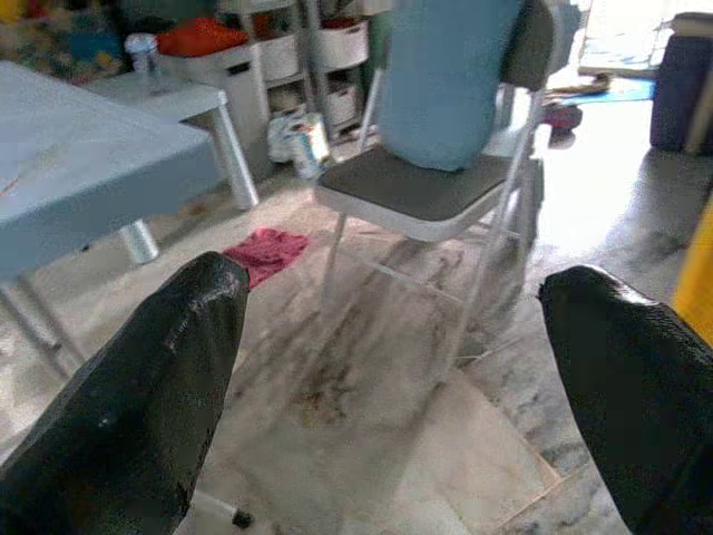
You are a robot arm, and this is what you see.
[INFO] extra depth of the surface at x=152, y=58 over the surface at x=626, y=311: 1382 mm
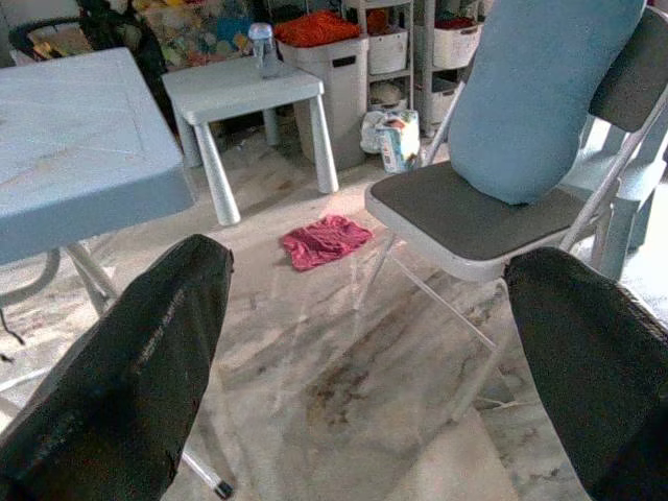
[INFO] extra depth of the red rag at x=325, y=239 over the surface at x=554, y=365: 1344 mm
